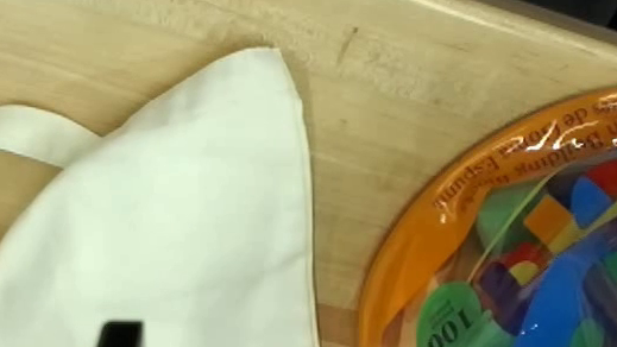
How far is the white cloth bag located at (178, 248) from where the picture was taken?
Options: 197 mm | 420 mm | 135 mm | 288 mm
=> 420 mm
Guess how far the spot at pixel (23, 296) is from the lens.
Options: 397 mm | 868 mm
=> 397 mm
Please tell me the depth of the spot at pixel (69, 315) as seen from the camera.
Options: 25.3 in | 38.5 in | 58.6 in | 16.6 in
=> 16.6 in
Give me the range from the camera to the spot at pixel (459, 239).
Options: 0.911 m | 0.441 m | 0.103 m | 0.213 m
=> 0.441 m
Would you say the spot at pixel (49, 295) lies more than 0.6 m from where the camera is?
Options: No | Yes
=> No
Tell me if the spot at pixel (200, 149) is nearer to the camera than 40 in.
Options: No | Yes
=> Yes
